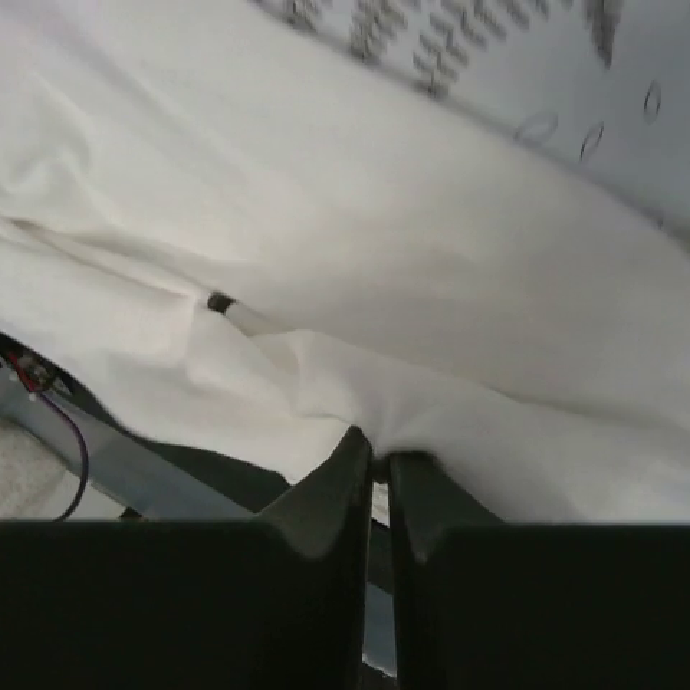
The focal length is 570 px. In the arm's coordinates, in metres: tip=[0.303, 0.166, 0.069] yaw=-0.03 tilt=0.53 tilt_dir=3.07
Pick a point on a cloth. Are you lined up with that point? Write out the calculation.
Cloth: at (447, 295)
Spot straight below the gripper: (457, 316)
Gap right in the picture ≈ -0.004 m
Gap up in the picture ≈ 0.005 m
Picture right, in the arm's axes = (cos(yaw), sin(yaw)) = (cos(-0.03), sin(-0.03)) = (1.000, -0.030)
Picture up, in the arm's axes = (-sin(yaw), cos(yaw)) = (0.030, 1.000)
Move = gap right × picture right + gap up × picture up = -0.004 × (1.000, -0.030) + 0.005 × (0.030, 1.000) = (-0.004, 0.005) m
New position = tip + move = (0.303, 0.166) + (-0.004, 0.005) = (0.299, 0.171) m
Distance to move = √((-0.004)² + 0.005²) = 0.006 m
Lined up (within 0.02 m)? 0.006 < 0.02, so yes
